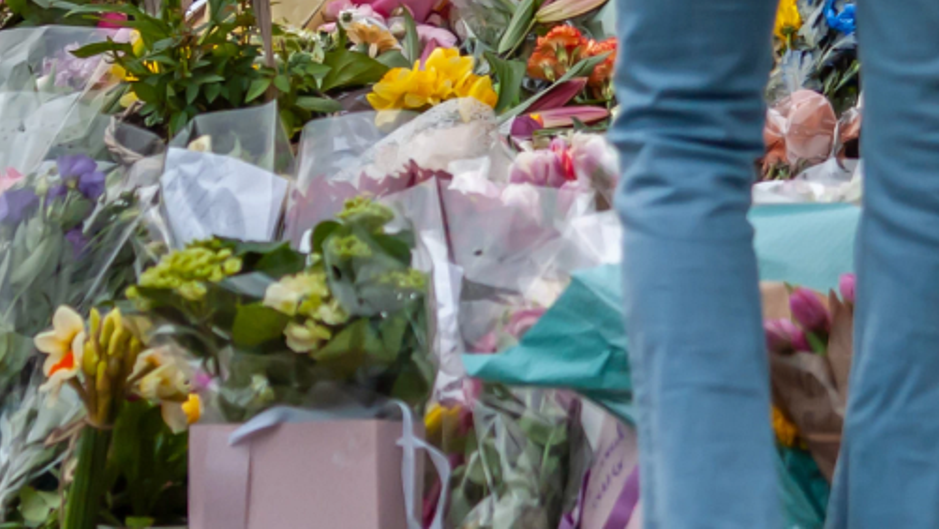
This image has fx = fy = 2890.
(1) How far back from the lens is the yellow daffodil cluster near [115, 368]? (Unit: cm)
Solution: 251.1 centimetres
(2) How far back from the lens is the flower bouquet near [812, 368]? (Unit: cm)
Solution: 236.0 centimetres
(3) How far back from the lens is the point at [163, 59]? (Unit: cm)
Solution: 338.2 centimetres
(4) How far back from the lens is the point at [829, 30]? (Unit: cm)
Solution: 341.2 centimetres
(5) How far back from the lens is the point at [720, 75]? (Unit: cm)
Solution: 207.2 centimetres
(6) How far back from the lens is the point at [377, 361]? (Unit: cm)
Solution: 246.2 centimetres
